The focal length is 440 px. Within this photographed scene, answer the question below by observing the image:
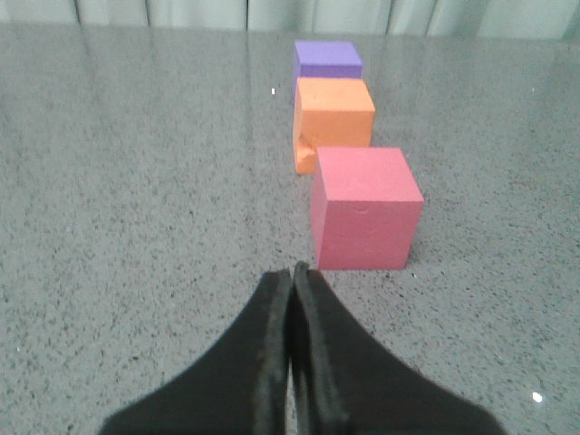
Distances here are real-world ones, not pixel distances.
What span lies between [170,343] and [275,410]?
197 millimetres

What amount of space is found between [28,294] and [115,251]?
5.5cm

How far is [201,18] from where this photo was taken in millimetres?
659

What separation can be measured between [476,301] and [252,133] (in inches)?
9.93

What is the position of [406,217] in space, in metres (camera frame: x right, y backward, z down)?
(0.070, -0.271, 0.013)

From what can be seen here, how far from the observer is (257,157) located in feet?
1.319

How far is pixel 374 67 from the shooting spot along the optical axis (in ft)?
1.900

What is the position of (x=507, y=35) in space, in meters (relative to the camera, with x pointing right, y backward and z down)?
(0.346, -0.715, -0.258)

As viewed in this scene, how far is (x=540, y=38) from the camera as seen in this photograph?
2.327 ft

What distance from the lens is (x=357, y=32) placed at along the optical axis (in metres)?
0.680

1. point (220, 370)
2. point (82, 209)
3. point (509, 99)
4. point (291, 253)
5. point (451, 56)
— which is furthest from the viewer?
point (451, 56)

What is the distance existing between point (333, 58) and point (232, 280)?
255 millimetres

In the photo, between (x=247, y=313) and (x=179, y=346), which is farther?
(x=179, y=346)

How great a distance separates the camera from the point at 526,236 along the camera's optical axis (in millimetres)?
333

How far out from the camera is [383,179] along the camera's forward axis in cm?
27.9

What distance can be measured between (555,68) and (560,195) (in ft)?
1.034

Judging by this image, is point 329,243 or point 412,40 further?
point 412,40

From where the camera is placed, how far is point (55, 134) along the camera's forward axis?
414mm

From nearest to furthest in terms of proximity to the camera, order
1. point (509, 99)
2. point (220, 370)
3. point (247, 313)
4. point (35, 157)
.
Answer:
point (220, 370)
point (247, 313)
point (35, 157)
point (509, 99)

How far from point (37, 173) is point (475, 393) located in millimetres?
353

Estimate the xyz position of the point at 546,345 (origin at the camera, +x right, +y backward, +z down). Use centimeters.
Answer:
(14.8, -25.9, 8.6)

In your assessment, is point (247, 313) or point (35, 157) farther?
point (35, 157)

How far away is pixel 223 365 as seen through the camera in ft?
0.239
